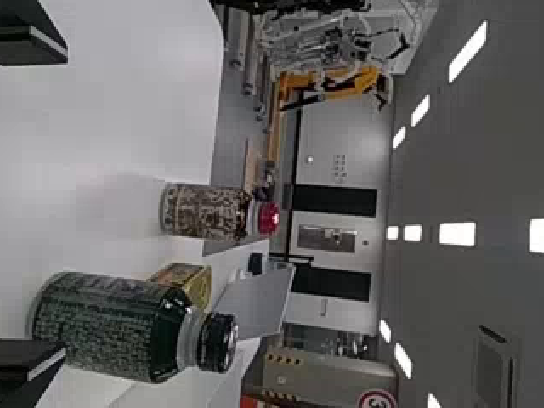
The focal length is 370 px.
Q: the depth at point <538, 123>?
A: 3.42 metres
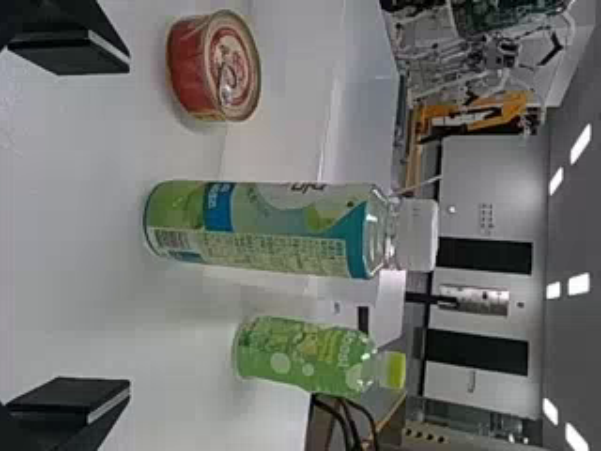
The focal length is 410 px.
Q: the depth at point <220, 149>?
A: 0.35 metres
